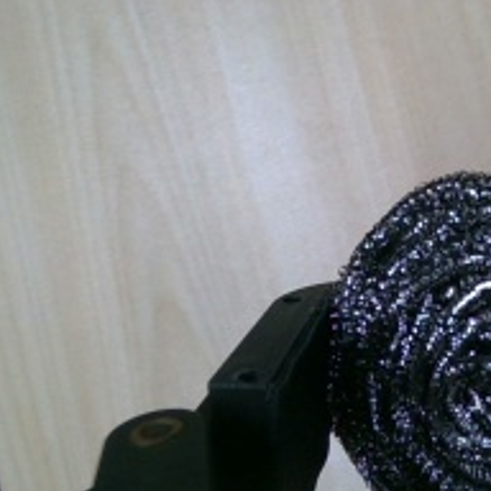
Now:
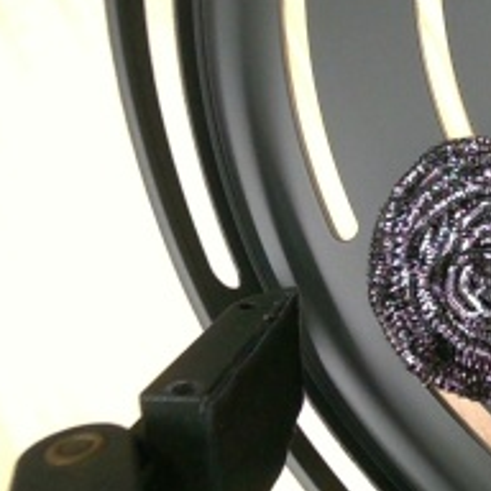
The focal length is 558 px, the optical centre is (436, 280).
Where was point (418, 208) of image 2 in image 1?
moved
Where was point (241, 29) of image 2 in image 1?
out of view
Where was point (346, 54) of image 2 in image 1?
out of view
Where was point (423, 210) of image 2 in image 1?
moved
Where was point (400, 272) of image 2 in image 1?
moved
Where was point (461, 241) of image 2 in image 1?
moved
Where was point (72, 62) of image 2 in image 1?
out of view
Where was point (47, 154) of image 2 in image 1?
out of view
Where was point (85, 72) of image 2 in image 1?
out of view
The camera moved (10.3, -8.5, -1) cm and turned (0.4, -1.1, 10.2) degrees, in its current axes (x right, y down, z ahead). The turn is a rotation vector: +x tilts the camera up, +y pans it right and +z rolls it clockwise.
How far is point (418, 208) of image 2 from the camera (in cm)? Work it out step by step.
In image 1: it moved, so can't triangulate
Estimated depth ≈ 11.9 cm
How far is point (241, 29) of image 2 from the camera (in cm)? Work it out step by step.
In image 1: out of view, so can't triangulate
Estimated depth ≈ 16.4 cm
